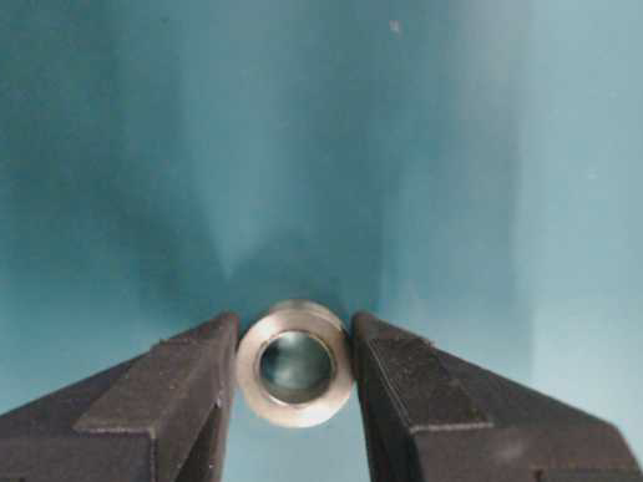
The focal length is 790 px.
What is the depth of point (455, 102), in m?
0.160
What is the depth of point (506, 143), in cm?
16.2
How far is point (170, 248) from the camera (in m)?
0.163
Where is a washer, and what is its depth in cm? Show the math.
Position in the image: (294, 364)
Edges: (288, 301), (300, 426)
Size in the image = √((300 - 288)² + (426 - 301)²) = 126 px
Real size ≈ 2.6 cm
Distance from the camera = focal length · real size / size in the image = 790 · 2.6 / 126 = 16.3 cm
